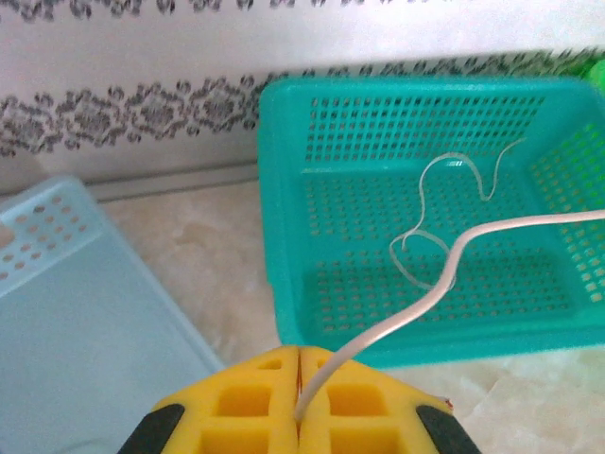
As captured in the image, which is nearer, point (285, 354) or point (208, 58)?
point (285, 354)

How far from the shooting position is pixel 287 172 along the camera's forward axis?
367mm

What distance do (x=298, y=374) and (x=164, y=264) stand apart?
31.4 centimetres

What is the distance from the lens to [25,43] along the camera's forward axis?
0.28m

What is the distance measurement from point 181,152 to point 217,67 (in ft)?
0.38

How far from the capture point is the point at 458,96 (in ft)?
1.22

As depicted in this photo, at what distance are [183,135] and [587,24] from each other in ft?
1.43

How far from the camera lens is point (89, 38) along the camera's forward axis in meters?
0.28

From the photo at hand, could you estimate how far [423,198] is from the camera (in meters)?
0.42

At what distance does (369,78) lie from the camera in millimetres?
355

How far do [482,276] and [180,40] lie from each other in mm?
360

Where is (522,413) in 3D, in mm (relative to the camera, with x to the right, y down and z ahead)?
(201, 163, 327)

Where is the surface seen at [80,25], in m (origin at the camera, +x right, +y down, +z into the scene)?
(-0.161, -0.153, 0.274)

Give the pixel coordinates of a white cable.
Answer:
(529, 221)

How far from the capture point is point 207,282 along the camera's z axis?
359mm

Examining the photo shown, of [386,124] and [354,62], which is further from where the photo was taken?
[386,124]

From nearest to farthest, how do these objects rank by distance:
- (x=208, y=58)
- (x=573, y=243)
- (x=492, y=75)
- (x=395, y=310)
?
(x=208, y=58), (x=395, y=310), (x=573, y=243), (x=492, y=75)

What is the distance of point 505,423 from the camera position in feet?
1.05
